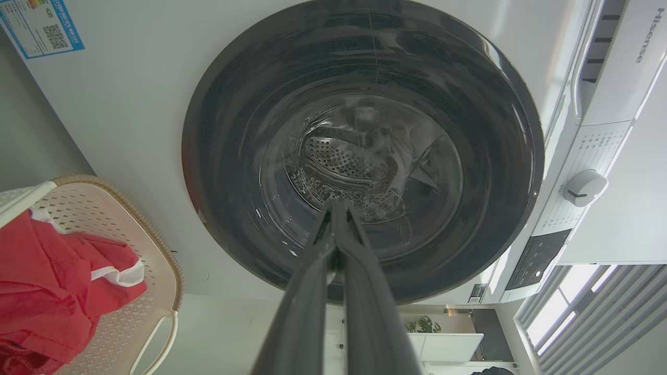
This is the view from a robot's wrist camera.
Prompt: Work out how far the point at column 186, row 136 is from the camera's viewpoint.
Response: 32.6cm

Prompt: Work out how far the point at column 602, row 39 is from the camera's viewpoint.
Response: 26.8cm

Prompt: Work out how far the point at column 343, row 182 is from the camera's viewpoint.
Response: 41.9cm

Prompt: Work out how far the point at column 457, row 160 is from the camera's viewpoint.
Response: 34.0cm

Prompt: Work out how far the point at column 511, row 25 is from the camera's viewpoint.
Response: 25.2cm

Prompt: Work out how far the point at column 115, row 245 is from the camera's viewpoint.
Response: 39.3cm

